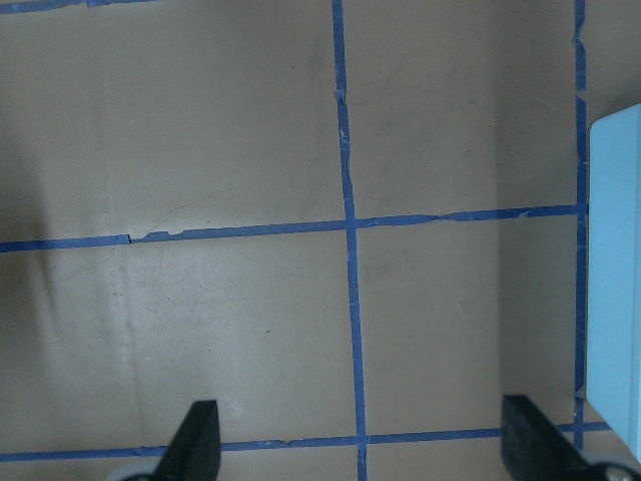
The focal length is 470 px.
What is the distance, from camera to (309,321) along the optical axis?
1.638ft

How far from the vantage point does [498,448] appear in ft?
1.694

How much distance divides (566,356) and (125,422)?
48.8cm

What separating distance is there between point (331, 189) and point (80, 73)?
27.7cm

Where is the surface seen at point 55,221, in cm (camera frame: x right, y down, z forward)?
(-28.0, -2.0, 48.8)

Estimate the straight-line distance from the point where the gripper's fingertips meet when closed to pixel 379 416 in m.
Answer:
0.381

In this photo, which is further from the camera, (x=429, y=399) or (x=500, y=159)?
(x=429, y=399)

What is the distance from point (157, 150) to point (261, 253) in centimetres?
14.9

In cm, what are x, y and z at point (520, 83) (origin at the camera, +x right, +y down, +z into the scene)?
(19.6, -15.6, 46.2)

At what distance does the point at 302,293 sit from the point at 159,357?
0.565 ft

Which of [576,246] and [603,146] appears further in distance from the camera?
[576,246]

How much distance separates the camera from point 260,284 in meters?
0.494

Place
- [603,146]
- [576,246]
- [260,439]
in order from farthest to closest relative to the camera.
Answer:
[260,439] > [576,246] > [603,146]

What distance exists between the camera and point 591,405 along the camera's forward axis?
0.507 m

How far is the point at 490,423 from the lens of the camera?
0.512 meters

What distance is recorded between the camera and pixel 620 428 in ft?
1.412

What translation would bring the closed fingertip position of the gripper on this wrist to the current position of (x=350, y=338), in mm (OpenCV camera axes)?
(18, 47, 341)

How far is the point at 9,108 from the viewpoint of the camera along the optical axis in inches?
18.58

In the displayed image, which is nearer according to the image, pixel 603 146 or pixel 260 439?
pixel 603 146

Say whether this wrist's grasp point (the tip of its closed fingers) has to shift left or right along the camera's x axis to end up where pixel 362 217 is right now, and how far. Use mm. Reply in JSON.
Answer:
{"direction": "right", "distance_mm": 29}

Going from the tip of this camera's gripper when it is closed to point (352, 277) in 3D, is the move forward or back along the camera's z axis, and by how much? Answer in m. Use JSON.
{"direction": "forward", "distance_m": 0.332}

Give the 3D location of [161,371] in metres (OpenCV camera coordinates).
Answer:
(-0.176, 0.143, 0.509)

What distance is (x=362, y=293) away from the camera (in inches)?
19.45

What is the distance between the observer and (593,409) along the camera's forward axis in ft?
1.667

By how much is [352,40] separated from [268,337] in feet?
1.038

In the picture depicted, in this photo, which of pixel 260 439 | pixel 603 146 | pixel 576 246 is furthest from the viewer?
pixel 260 439

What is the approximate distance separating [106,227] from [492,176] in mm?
403
